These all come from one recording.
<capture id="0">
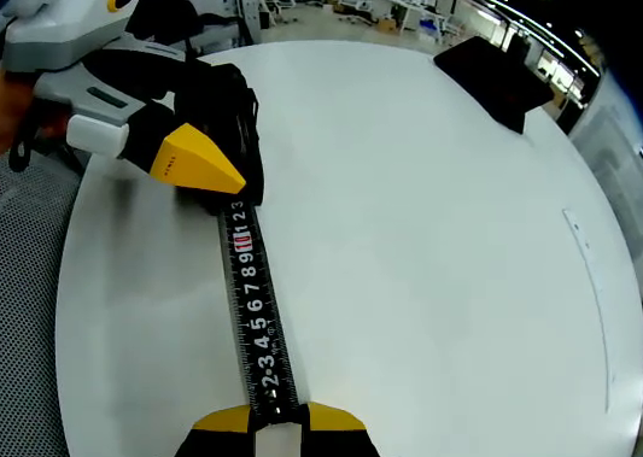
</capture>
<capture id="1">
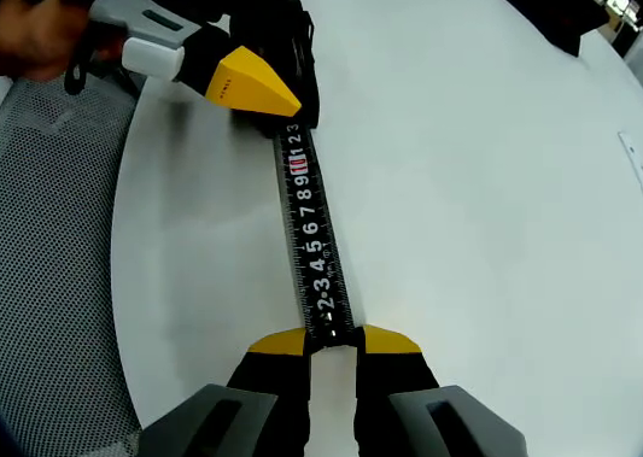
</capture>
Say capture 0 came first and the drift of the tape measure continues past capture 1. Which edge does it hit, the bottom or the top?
the top
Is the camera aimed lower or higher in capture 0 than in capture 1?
higher
